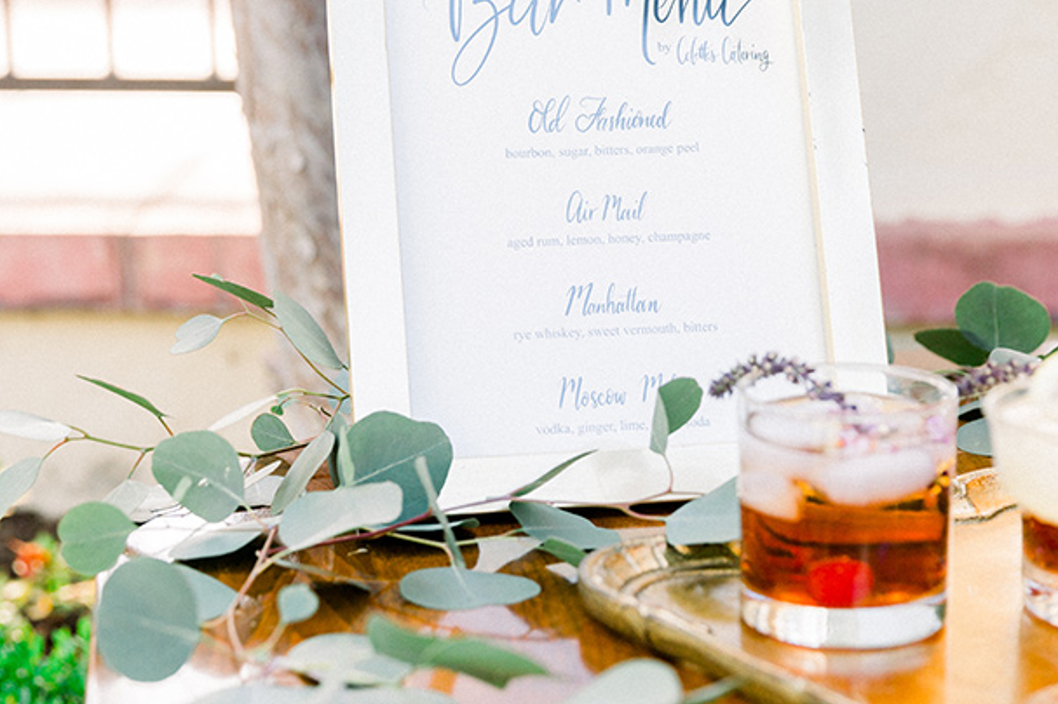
[INFO] nearer item, point [915, 494] vs the menu card @ [598, 175]: Point [915, 494].
[INFO] 3D distance between the eucalyptus leaf @ [450, 652] and the lavender sprig @ [774, 370]: 183 mm.
[INFO] the lavender sprig @ [774, 370] depth estimate: 964 mm.
[INFO] point [788, 553] ↔ the menu card @ [598, 175] distance: 234 mm.
[INFO] camera distance point [980, 551] minus the eucalyptus leaf @ [450, 652]: 180 mm.
[INFO] point [788, 553] depth estimate: 931 mm.
[INFO] depth of point [888, 422]: 928 mm.
[INFO] point-to-point distance point [888, 422]–point [980, 551]: 132 mm.
